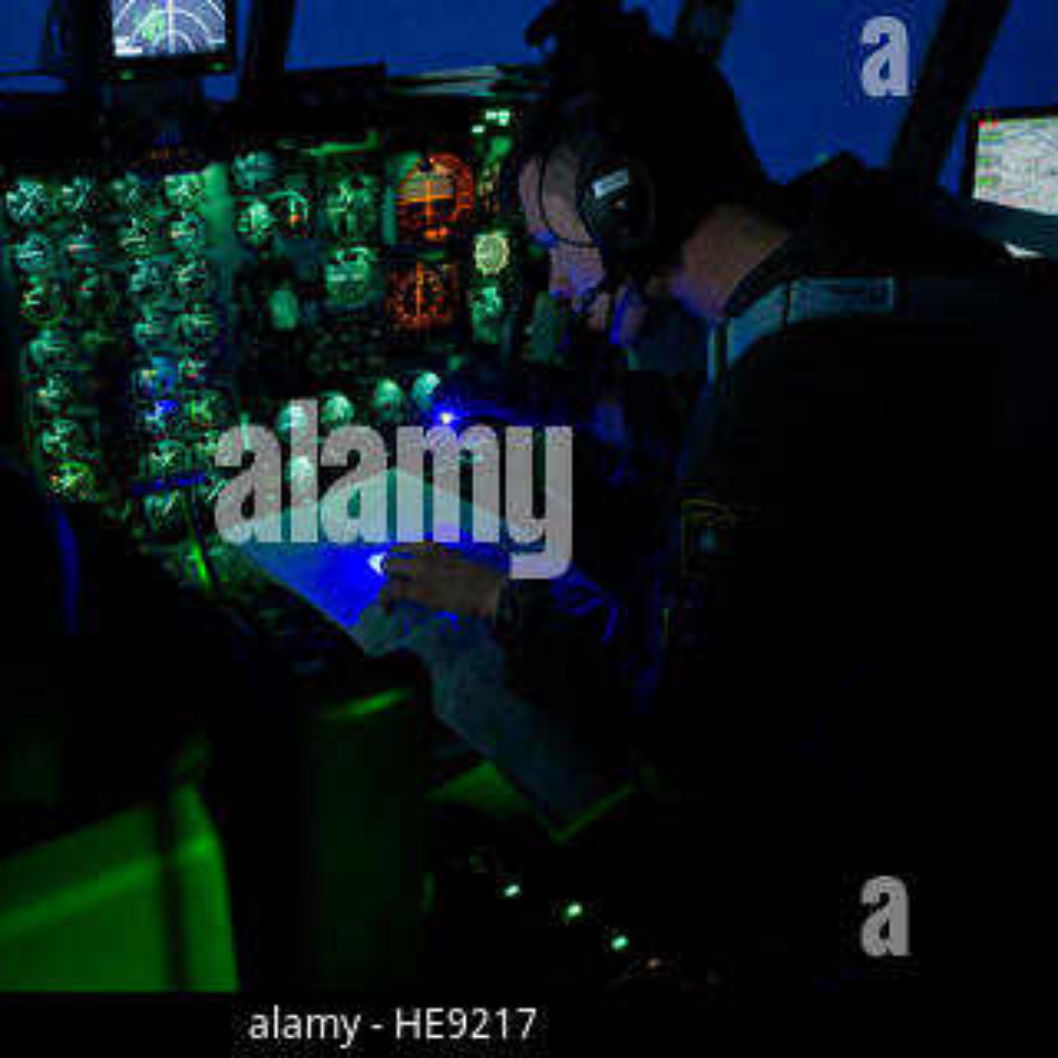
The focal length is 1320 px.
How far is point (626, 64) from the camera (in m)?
1.27
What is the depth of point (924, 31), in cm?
269.6
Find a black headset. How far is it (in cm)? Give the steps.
Position in the image: (613, 186)
Opposite edges: (586, 94), (633, 259)
Span in pixels = √((633 - 586)² + (259 - 94)²) = 172 px
Real span ≈ 16.8 cm
Depth = focal length · real span / span in pixels = 1320 · 16.8 / 172 = 128.9 cm
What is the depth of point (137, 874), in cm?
75.7
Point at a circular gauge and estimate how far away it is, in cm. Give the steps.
Position in the image: (434, 200)
Opposite edges: (408, 239), (457, 160)
Span in pixels = √((457 - 408)² + (239 - 160)²) = 93 px
Real span ≈ 14.7 cm
Depth = focal length · real span / span in pixels = 1320 · 14.7 / 93 = 208.6 cm
